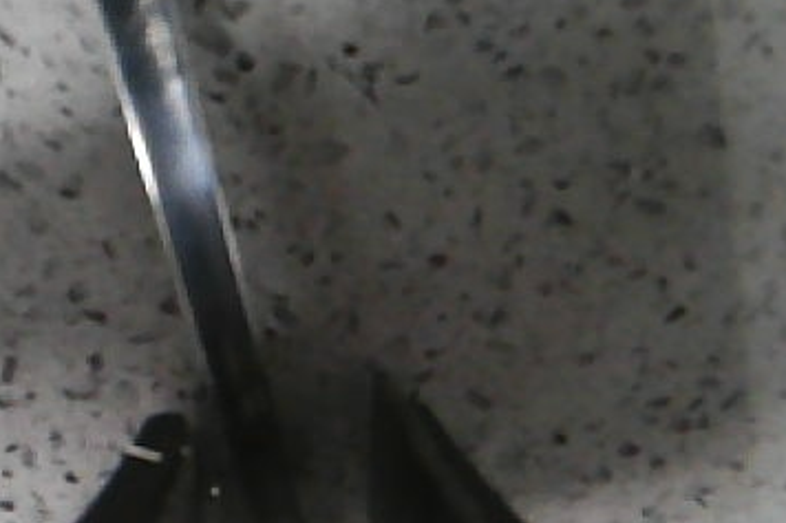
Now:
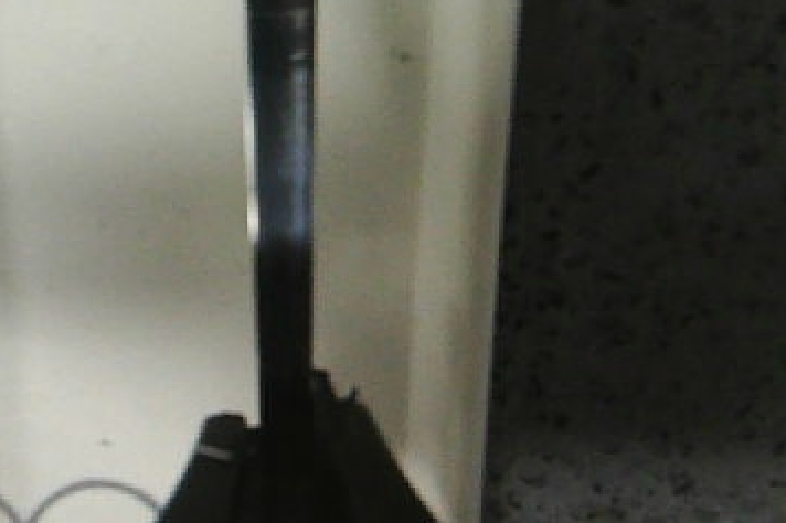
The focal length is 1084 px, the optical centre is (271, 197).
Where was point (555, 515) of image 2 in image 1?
out of view
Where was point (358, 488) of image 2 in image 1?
on the gripper
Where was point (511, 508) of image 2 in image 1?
out of view
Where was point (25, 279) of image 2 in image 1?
out of view
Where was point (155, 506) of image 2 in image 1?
out of view
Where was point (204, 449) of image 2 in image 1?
on the gripper
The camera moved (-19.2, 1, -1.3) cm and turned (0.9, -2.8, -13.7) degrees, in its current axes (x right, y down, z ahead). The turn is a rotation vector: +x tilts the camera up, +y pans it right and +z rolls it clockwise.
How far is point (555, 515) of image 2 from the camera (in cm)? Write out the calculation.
Same point in image 1: out of view, so can't triangulate
Estimated depth ≈ 15.3 cm
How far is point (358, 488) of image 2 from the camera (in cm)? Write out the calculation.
Same point in image 1: it moves with the camera, so can't triangulate
Estimated depth ≈ 9.4 cm
